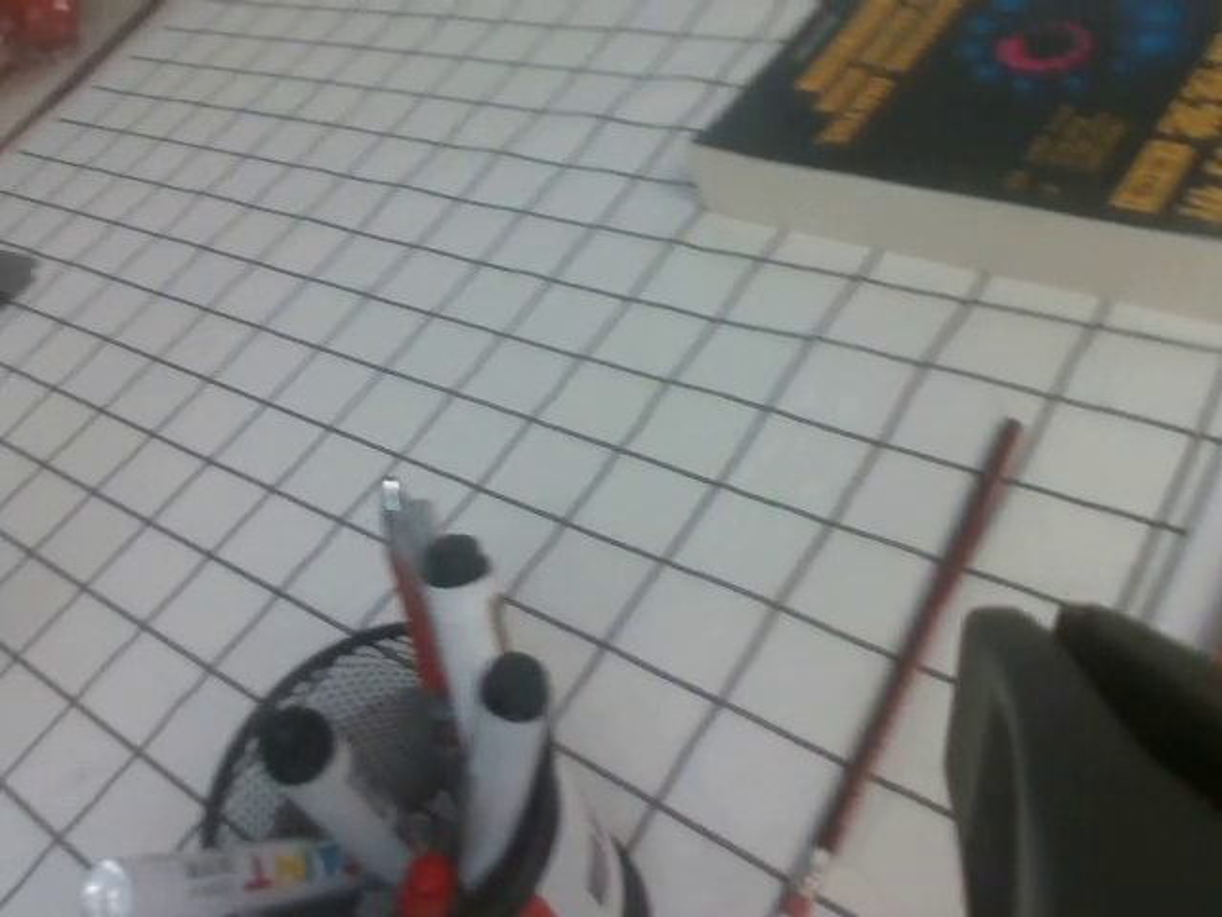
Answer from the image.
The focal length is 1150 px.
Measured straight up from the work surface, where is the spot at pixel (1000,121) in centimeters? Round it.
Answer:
3 cm
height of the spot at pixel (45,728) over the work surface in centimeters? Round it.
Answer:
0 cm
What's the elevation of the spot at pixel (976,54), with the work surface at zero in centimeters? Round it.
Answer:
3 cm
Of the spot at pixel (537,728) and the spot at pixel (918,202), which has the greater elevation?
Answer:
The spot at pixel (537,728)
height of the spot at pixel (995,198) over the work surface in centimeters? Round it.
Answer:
3 cm
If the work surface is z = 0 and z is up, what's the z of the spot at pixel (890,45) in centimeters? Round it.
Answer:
3 cm
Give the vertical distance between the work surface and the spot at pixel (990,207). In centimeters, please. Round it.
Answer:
3 cm
